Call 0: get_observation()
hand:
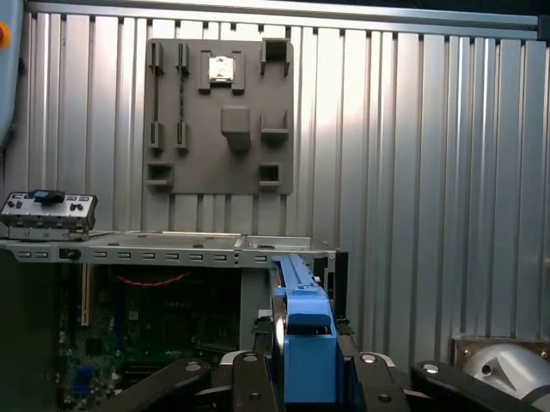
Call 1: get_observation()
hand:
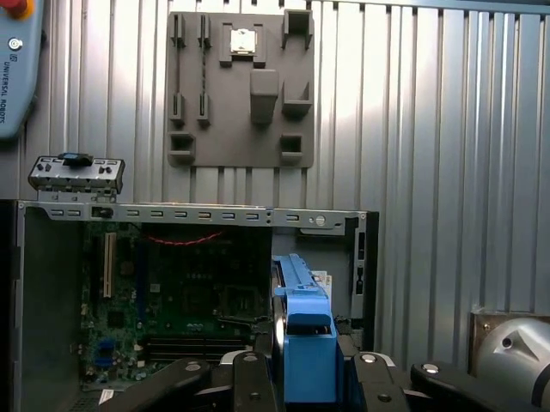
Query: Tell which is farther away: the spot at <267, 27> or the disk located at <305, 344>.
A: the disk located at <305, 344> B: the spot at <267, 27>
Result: B
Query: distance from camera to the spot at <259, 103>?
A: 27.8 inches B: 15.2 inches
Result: B
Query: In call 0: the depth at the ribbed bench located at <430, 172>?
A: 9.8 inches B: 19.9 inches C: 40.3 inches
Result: B
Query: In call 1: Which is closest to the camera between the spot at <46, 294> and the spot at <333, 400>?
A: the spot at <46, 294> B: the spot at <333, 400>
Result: B
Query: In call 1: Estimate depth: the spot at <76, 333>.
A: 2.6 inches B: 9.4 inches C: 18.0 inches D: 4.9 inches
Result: C
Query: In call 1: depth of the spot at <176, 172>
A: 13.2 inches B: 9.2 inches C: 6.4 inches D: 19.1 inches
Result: D
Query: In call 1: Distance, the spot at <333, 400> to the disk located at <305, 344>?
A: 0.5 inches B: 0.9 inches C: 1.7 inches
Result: B
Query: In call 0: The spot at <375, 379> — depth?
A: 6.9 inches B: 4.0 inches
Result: B
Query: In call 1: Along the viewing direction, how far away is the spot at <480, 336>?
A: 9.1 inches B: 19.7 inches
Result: B
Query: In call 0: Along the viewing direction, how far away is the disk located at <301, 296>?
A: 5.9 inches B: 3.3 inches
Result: A
